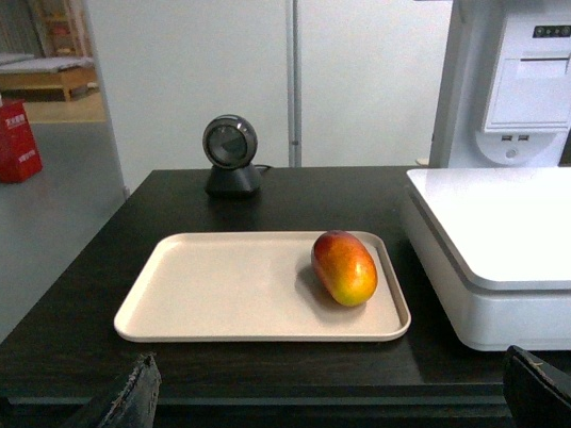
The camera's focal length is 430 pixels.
- lateral correction for the mango: right
